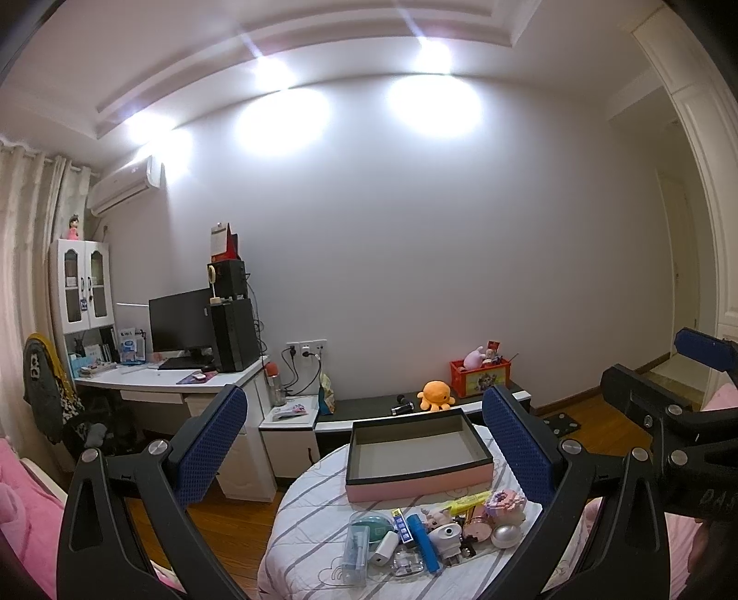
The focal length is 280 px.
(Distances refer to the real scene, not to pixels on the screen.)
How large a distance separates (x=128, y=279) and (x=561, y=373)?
129.74 inches

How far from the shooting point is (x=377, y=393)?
1.64 metres

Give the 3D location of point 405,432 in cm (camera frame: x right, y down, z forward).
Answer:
(10.5, 31.4, 63.6)

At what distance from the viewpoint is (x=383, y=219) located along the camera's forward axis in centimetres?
157.3

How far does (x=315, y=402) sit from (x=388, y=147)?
156.8 centimetres

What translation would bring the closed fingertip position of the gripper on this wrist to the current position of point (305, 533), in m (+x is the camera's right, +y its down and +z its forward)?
(-0.094, 0.343, 0.217)

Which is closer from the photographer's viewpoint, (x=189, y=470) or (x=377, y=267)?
(x=189, y=470)

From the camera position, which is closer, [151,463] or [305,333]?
[151,463]

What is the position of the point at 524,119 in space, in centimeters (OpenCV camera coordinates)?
(118.3, -134.1, 150.0)

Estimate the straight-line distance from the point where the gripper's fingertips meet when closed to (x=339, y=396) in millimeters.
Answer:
1611

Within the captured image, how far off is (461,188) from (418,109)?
0.62 metres

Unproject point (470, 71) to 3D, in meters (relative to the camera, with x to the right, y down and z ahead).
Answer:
(0.785, -1.686, 1.433)

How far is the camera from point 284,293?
161.4 cm

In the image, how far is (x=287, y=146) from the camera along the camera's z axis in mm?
1556

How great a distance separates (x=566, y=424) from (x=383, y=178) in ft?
6.47

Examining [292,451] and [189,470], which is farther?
[292,451]

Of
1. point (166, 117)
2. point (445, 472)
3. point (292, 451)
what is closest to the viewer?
point (445, 472)

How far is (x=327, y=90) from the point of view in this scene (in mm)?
1526

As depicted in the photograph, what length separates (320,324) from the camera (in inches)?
63.83

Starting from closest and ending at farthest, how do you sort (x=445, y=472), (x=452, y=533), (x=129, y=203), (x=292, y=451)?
(x=452, y=533), (x=445, y=472), (x=292, y=451), (x=129, y=203)

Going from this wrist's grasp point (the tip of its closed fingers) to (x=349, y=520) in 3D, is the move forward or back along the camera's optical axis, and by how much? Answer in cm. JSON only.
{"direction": "forward", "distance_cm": 24.7}

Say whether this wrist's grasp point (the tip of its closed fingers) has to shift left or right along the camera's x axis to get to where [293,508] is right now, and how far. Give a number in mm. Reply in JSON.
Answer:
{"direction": "left", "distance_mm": 126}

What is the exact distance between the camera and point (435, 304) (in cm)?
159.9

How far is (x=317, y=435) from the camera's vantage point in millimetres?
1293

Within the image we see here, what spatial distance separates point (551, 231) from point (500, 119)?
856mm

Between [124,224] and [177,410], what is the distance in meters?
1.54

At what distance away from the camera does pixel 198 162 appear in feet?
5.17
